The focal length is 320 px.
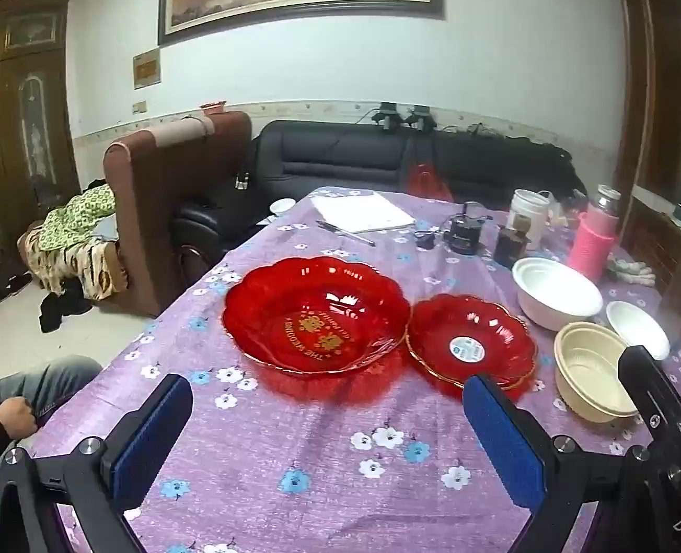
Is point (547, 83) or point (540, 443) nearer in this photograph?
point (540, 443)

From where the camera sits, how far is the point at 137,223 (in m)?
1.120

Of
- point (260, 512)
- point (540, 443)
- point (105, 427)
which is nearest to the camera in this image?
point (540, 443)

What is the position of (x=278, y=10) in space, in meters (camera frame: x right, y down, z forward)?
(-0.338, -1.552, 1.370)

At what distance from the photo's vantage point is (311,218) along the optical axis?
0.666 m

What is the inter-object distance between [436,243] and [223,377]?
0.447 metres

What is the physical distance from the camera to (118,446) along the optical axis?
0.189 feet

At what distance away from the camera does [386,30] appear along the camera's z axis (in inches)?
53.42

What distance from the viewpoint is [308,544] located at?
0.169 meters

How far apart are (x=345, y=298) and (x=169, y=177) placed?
123.3cm

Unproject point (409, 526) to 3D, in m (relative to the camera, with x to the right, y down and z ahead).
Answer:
(0.054, 0.187, 0.184)

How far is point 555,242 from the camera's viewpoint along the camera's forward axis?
2.057 feet

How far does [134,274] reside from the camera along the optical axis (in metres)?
1.237

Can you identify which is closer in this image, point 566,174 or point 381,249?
point 381,249

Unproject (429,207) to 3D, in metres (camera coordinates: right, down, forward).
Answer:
(0.215, -0.165, 0.740)

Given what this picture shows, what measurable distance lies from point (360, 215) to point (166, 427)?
0.634 meters

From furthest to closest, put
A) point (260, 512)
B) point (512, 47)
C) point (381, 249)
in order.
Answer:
1. point (512, 47)
2. point (381, 249)
3. point (260, 512)

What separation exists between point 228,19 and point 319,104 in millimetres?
856

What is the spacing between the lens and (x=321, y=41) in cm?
145.3

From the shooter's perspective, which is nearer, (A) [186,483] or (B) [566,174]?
(A) [186,483]

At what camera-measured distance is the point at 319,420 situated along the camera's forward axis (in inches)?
10.66

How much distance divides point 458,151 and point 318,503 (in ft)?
5.290

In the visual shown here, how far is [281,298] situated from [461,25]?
5.867 ft
